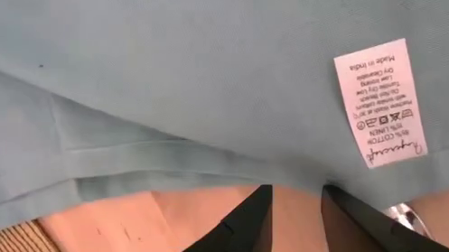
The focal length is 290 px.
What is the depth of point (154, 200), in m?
0.144
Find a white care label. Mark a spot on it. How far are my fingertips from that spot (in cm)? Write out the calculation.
Where the fingertips would meet: at (297, 194), depth ≈ 10.9 cm
White care label: at (381, 103), depth ≈ 10.1 cm
Ahead = object depth - fingertip depth = 10.1 - 10.9 = -0.8 cm
Right of the fingertips ≈ 2.9 cm
Down from the fingertips ≈ -3.3 cm
Straight-line distance = sqrt(ahead^2 + right^2 + down^2) = sqrt((-0.8)^2 + 2.9^2 + (-3.3)^2) = 4.5 cm
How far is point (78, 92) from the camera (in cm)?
13.2
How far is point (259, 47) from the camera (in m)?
0.108
